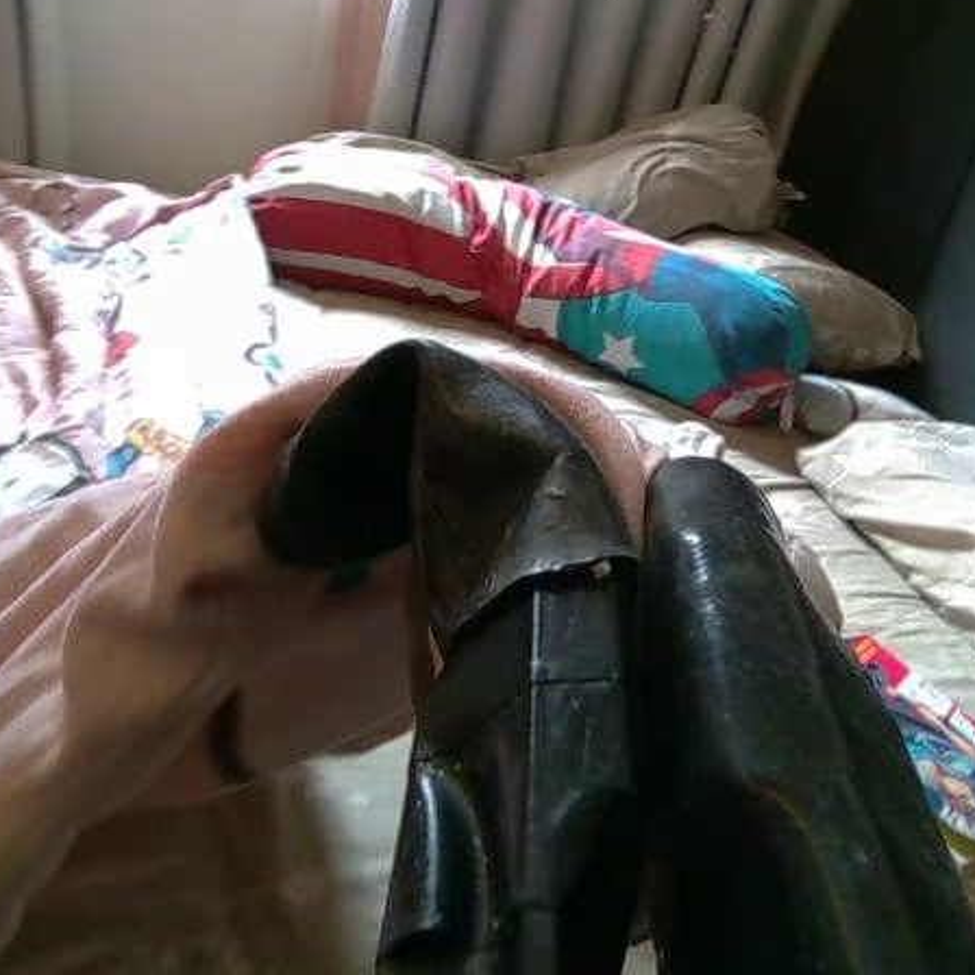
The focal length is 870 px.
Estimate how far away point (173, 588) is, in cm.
12.5
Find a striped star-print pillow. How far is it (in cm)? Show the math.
Location: (525, 268)
Opposite edges: (247, 180), (808, 361)
Apparent span = √((808 − 247)² + (361 − 180)²) = 589 px
Real span ≈ 83.9 cm
Depth = focal length × real span ÷ apparent span = 870 × 83.9 ÷ 589 = 123.9 cm
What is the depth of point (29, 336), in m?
0.891
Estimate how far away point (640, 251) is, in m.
1.185
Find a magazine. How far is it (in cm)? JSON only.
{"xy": [960, 747], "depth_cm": 69.6}
